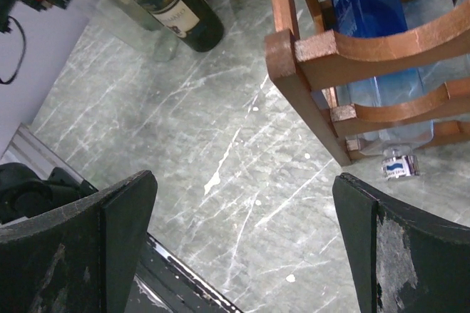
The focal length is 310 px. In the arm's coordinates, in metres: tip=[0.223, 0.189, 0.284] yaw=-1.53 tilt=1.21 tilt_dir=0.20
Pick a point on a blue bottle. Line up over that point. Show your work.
Blue bottle: at (368, 13)
Where the gripper would land: (336, 216)
Offset right in the picture ≈ 0.067 m
Offset up in the picture ≈ 0.216 m
Picture right, in the arm's axes = (cos(yaw), sin(yaw)) = (cos(-1.53), sin(-1.53)) = (0.041, -0.999)
Picture up, in the arm's axes = (-sin(yaw), cos(yaw)) = (0.999, 0.041)
Move = offset right × picture right + offset up × picture up = 0.067 × (0.041, -0.999) + 0.216 × (0.999, 0.041) = (0.219, -0.058) m
Target = tip + move = (0.223, 0.189) + (0.219, -0.058) = (0.442, 0.131) m
Distance to move = √(0.219² + (-0.058)²) = 0.227 m
Lined up already (within 0.02 m)? 0.227 ≥ 0.02, so no
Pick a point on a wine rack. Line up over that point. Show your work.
Wine rack: at (376, 45)
Where the gripper would land: (336, 216)
Offset right in the picture ≈ 0.067 m
Offset up in the picture ≈ 0.076 m
Picture right, in the arm's axes = (cos(yaw), sin(yaw)) = (cos(-1.53), sin(-1.53)) = (0.041, -0.999)
Picture up, in the arm's axes = (-sin(yaw), cos(yaw)) = (0.999, 0.041)
Move = offset right × picture right + offset up × picture up = 0.067 × (0.041, -0.999) + 0.076 × (0.999, 0.041) = (0.079, -0.064) m
Target = tip + move = (0.223, 0.189) + (0.079, -0.064) = (0.302, 0.125) m
Distance to move = √(0.079² + (-0.064)²) = 0.102 m
Lined up already (within 0.02 m)? 0.102 ≥ 0.02, so no
